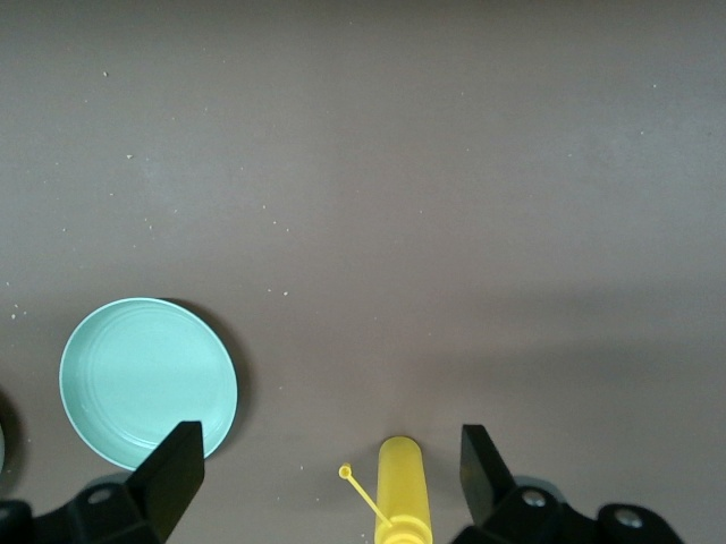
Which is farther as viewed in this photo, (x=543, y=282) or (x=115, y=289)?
(x=115, y=289)

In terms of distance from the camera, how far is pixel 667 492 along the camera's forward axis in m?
0.476

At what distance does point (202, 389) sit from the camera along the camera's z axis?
49.2 cm

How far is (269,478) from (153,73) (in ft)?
1.527

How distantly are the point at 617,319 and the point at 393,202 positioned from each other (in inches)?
10.44

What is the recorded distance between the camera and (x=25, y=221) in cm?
48.7

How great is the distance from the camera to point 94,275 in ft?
1.605

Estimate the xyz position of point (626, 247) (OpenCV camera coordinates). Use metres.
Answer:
(0.268, -0.027, 0.448)

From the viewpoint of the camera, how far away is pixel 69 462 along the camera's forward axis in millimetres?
520

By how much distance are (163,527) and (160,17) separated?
49.6cm

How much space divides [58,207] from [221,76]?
0.769 ft

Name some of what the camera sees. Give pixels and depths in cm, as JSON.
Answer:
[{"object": "green plate", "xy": [148, 382], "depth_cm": 49.5}, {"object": "bottle", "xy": [402, 487], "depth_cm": 39.5}]

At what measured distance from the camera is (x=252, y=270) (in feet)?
1.563

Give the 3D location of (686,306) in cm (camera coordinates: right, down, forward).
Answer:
(33.3, 3.4, 45.1)

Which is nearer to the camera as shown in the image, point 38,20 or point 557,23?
point 557,23

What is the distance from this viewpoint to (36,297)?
1.631 ft

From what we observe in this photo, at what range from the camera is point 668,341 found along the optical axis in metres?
0.456
